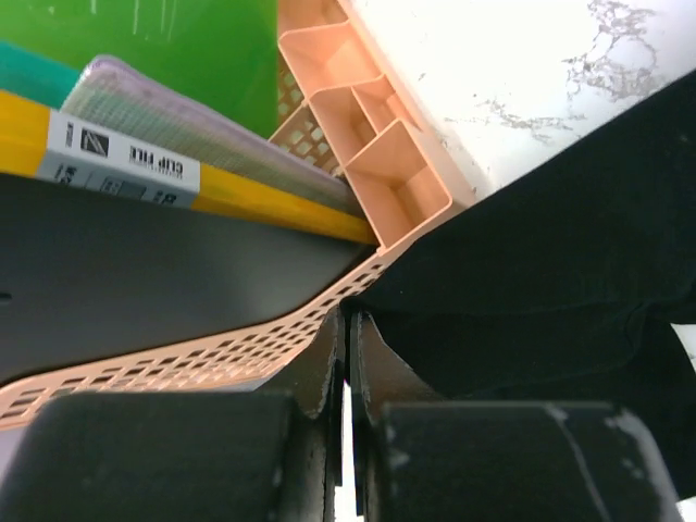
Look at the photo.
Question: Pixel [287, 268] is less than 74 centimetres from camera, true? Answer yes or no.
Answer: Yes.

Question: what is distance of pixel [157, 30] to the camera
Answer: 35.4 centimetres from the camera.

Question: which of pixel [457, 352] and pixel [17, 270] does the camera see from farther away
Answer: Farther: pixel [457, 352]

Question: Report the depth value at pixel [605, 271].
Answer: Looks like 27.4 centimetres.

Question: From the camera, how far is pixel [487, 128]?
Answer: Looks like 37.4 centimetres.

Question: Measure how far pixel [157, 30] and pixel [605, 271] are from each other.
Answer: roughly 39.3 centimetres

